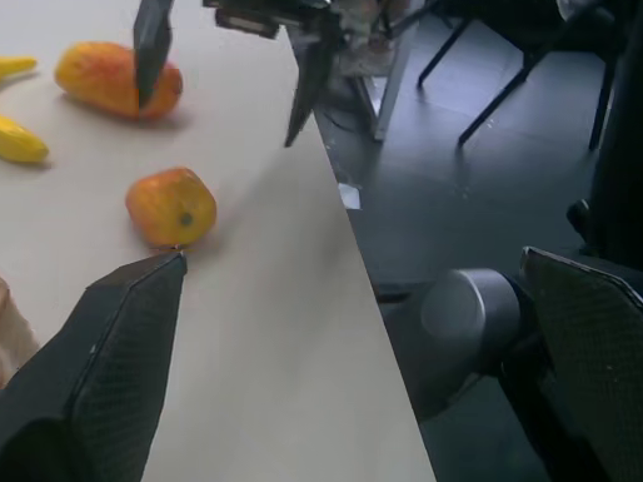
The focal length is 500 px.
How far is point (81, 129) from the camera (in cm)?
40.6
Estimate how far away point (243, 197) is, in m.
0.369
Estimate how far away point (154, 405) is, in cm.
7.9
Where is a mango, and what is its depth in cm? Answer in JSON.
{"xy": [94, 71], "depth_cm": 39.5}
